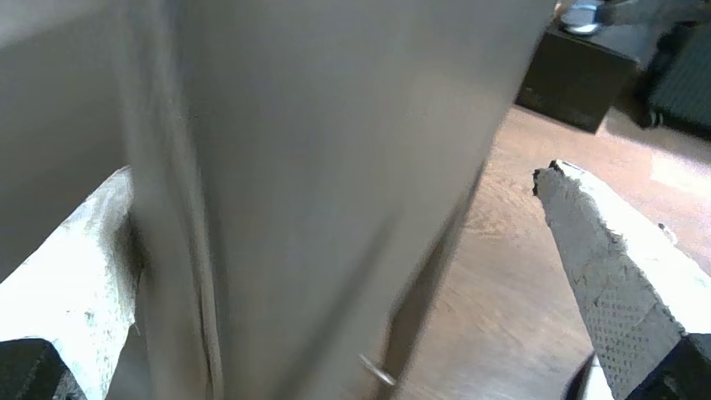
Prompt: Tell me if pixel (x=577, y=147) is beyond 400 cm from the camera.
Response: No

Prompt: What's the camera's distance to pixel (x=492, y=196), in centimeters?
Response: Somewhere near 128.8 cm.

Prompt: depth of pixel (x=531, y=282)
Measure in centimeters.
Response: 110.9 cm.

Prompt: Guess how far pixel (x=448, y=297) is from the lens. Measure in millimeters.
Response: The camera is 1025 mm from pixel (x=448, y=297).

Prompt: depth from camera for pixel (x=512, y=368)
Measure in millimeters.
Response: Pixel (x=512, y=368) sits about 947 mm away.

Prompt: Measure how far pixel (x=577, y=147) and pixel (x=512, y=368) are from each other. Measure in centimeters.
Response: My estimate is 81.6 cm.

